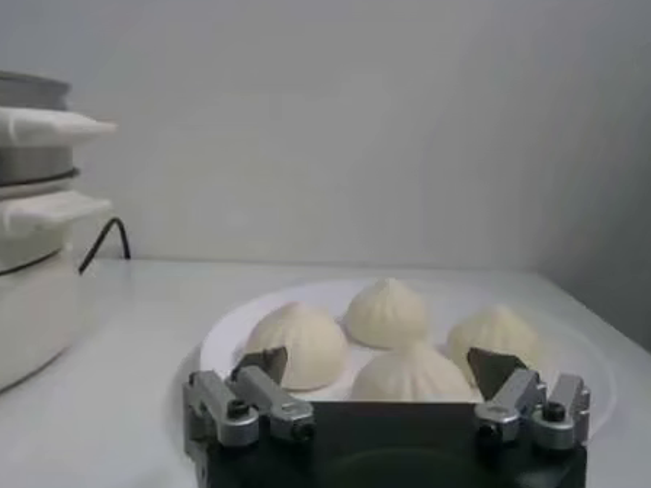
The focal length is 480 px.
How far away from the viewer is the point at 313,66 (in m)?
0.60

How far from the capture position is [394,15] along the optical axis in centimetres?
57.5

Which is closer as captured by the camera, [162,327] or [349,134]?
[162,327]

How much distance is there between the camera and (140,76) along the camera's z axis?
0.62 meters

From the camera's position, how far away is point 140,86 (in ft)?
2.05

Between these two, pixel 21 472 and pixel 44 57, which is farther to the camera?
pixel 44 57

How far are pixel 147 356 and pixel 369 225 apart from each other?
1.105 ft

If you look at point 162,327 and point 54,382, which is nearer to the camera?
point 54,382

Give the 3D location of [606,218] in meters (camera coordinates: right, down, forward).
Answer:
(0.381, -0.034, 0.617)

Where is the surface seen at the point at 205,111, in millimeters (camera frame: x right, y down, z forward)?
(-152, -170, 619)

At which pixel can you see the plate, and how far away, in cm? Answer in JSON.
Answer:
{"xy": [584, 356], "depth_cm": 37.0}

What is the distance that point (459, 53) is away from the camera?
581mm

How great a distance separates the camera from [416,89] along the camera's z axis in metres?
0.59

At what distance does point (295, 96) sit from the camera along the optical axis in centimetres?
60.8

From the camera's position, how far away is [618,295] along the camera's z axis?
64.3cm

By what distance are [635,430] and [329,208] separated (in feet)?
1.39

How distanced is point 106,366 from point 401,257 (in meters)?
0.39

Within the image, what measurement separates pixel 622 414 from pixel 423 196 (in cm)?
36.3
